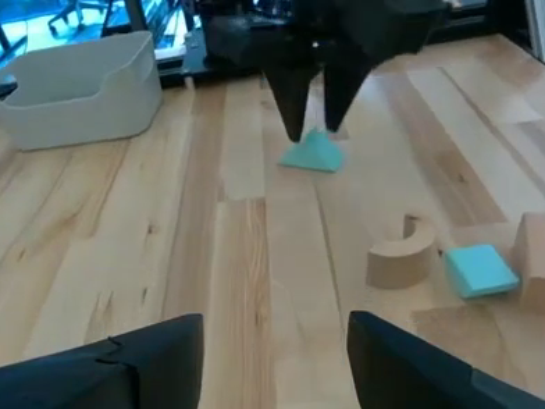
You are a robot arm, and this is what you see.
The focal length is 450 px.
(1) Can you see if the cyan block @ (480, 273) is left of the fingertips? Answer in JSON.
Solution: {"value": false}
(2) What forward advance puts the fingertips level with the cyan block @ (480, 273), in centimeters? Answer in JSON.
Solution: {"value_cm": 16.1}
